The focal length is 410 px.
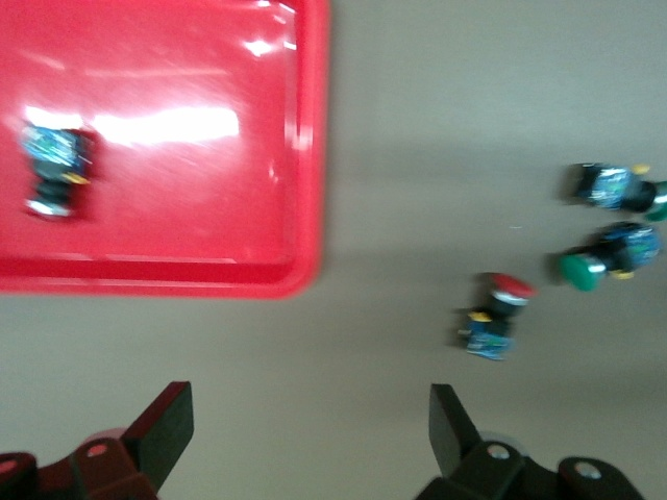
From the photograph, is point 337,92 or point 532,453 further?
point 532,453

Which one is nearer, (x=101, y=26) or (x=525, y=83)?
(x=101, y=26)

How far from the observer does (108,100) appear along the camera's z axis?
326mm

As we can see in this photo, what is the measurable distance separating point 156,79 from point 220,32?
2.51 inches

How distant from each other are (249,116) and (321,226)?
112 millimetres

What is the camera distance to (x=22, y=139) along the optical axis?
33.0cm

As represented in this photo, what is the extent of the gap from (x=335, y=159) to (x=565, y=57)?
0.216 metres

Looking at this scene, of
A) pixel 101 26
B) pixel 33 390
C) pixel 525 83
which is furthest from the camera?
pixel 33 390

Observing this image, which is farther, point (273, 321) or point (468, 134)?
point (273, 321)

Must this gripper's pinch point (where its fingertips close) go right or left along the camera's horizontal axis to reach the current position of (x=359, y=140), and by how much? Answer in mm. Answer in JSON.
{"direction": "right", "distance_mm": 30}

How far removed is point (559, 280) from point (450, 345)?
125 millimetres

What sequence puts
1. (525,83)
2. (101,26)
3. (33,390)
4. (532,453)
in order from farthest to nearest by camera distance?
(532,453) > (33,390) > (525,83) > (101,26)

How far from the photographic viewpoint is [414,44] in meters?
0.333

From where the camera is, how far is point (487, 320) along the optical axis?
37.5 cm

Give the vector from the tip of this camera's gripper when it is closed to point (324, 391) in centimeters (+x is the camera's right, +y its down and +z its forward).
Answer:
(-0.2, 7.8, 24.9)

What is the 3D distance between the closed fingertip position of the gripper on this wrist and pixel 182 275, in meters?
0.229

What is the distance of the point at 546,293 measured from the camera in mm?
403

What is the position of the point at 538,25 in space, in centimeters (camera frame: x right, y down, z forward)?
(16.9, -19.2, 33.6)

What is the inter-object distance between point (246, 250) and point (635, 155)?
0.370 metres

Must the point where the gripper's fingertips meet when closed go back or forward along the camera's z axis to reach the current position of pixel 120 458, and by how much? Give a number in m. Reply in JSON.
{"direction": "back", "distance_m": 0.060}

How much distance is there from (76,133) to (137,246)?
102 mm

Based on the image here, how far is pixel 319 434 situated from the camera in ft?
1.398

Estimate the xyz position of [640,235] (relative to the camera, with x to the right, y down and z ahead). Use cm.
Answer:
(27.7, -1.7, 36.6)

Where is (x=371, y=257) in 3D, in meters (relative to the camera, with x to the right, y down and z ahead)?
(0.032, 0.003, 0.379)

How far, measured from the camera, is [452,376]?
42.0 cm

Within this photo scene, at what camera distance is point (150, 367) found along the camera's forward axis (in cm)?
39.1

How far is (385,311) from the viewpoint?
39.5 cm
